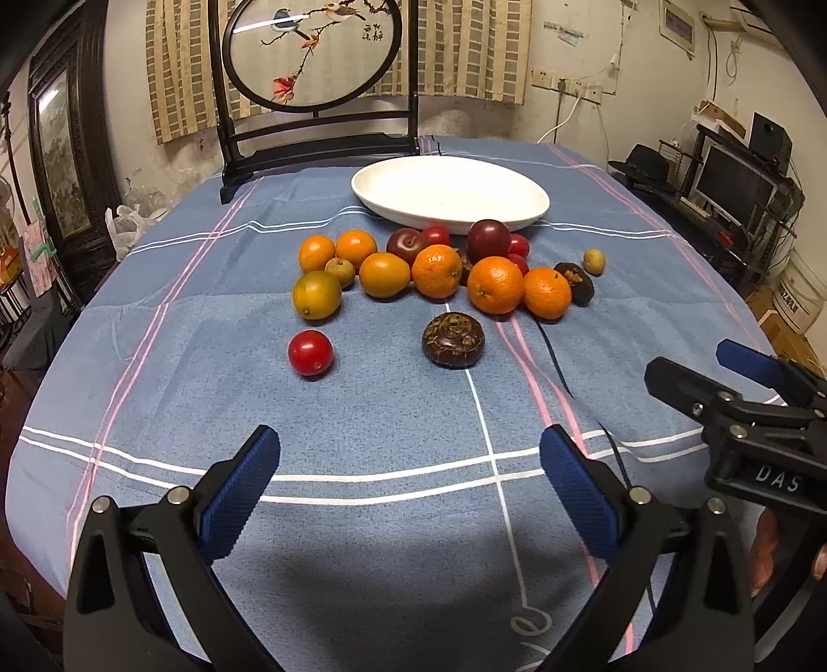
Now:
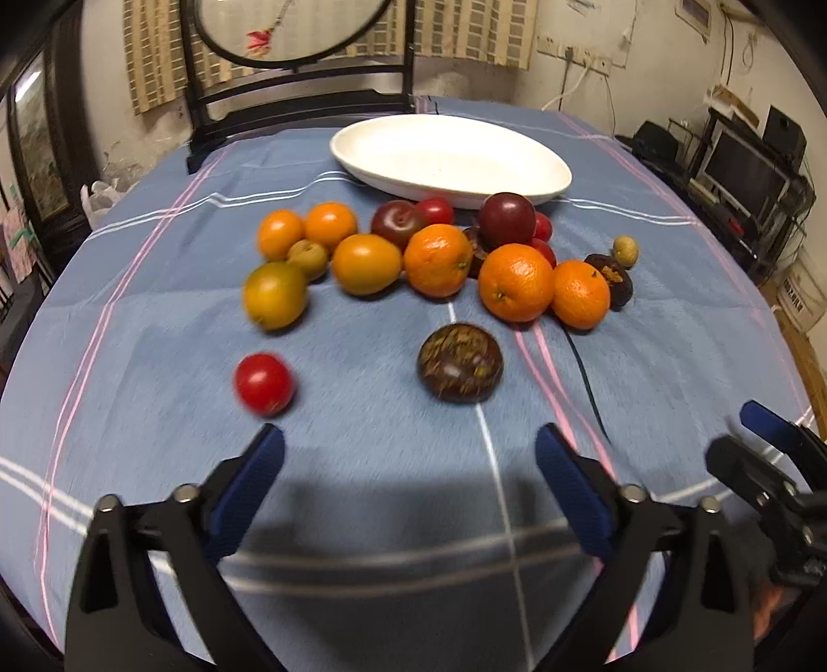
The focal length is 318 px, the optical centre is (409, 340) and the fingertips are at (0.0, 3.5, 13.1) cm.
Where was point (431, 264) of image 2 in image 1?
[431, 273]
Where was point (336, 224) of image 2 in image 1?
[361, 246]
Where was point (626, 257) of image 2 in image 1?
[593, 266]
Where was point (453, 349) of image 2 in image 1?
[447, 327]
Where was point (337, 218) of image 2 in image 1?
[361, 242]
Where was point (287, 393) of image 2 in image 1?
[328, 359]
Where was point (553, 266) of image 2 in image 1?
[524, 272]
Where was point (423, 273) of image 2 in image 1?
[426, 280]
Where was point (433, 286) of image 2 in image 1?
[433, 289]
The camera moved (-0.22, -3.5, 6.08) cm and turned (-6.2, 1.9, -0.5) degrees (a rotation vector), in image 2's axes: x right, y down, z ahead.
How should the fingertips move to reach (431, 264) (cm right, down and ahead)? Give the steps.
In image 1: (431, 273)
Lens distortion: small
With the camera's turn undone = (431, 273) rotated by (6.2, -1.9, 0.5) degrees = (422, 236)
Disparity in y = 236 - 264 = -28 px
Pixels from centre = 236 - 340 = -104 px
Depth = (focal length * move down - pixels from centre * move ahead) / disparity = (318 * (-3.5) - (-104) * 6.08) / (-28) = (-1113 - (-632.32)) / (-28) = -480.68 / (-28) = 17.2 cm
Right of the camera = (x - centre x) * depth / focal length = (431 - 409) * 17.2 / 318 = 1.2 cm
Down from the camera = (y - centre y) * depth / focal length = (264 - 340) * 17.2 / 318 = -4.1 cm
Offset = (right, down, depth) - fingertips = (1.2, -4.1, 17.2) - (0.0, 3.5, 13.1) = (1.2, -7.6, 4.1) cm
Between the fingers? no
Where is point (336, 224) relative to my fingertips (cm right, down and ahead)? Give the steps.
In image 1: (361, 246)
Lens distortion: too large to triangulate
Depth: about 19.8 cm
Right of the camera: about -4.8 cm
Down from the camera: about -7.7 cm
Offset = (right, down, depth) - fingertips = (-4.8, -7.7, 19.8) - (0.0, 3.5, 13.1) = (-4.8, -11.2, 6.7) cm
Between the fingers? no
